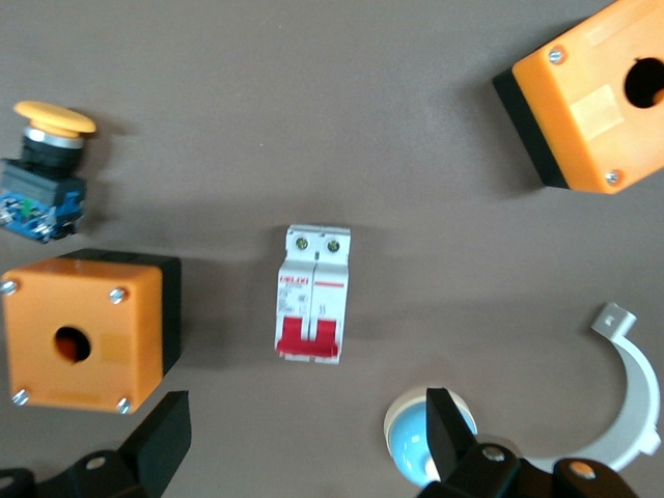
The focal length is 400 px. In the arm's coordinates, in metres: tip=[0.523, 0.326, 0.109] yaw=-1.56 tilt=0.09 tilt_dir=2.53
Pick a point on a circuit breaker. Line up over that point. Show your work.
Circuit breaker: at (310, 295)
Going straight down, the gripper lands at: (317, 350)
Offset right in the image: about -0.003 m
Offset up in the image: about 0.028 m
Image right, in the arm's axes = (cos(yaw), sin(yaw)) = (cos(-1.56), sin(-1.56)) = (0.011, -1.000)
Image up, in the arm's axes = (-sin(yaw), cos(yaw)) = (1.000, 0.011)
Move = offset right * image right + offset up * image up = -0.003 * (0.011, -1.000) + 0.028 * (1.000, 0.011) = (0.028, 0.003) m
New position = tip + move = (0.523, 0.326) + (0.028, 0.003) = (0.551, 0.329) m
Distance to move = sqrt(0.028^2 + 0.003^2) = 0.028 m
Already lined up (within 0.02 m)? 0.028 >= 0.02, so no
